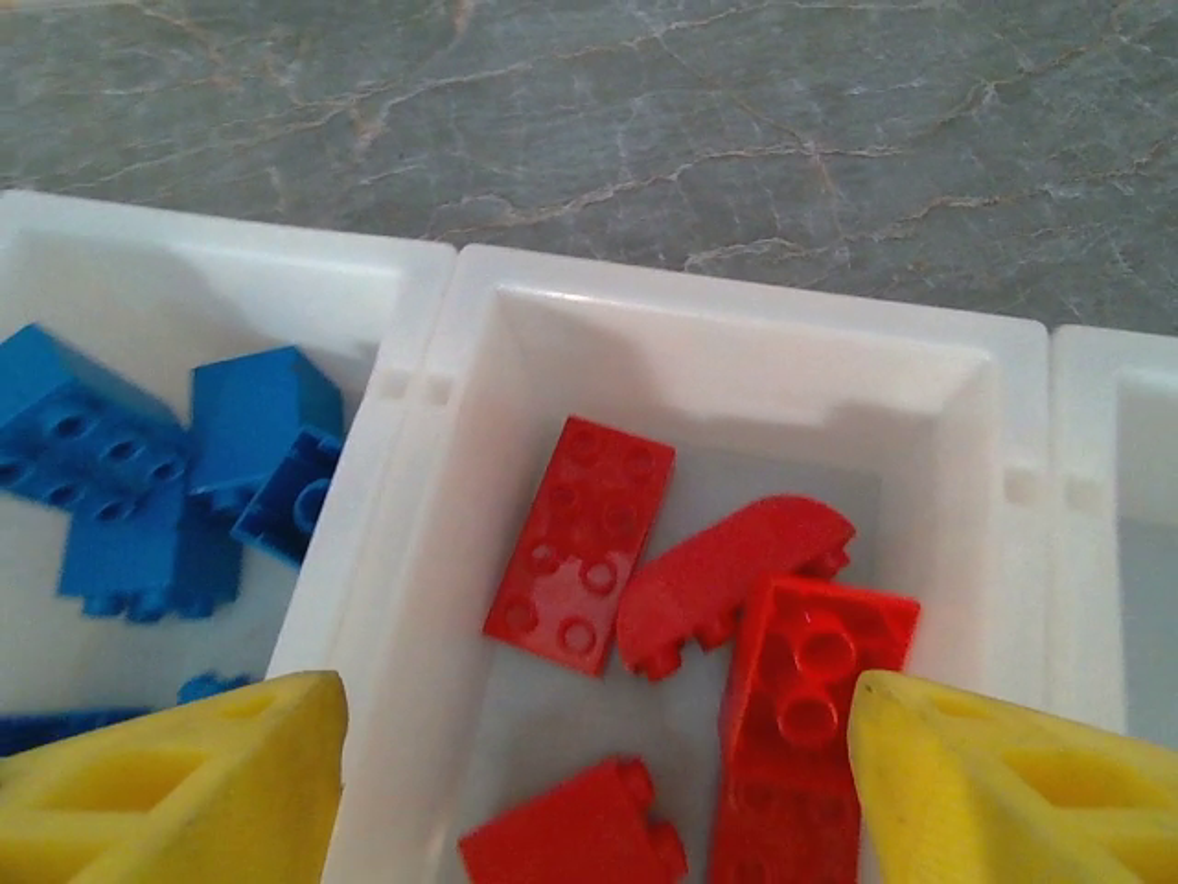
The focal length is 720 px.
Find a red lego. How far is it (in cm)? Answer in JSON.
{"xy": [689, 593], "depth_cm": 17.0}
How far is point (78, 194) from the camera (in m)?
0.279
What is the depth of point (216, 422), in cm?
19.8
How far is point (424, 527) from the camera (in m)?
0.135
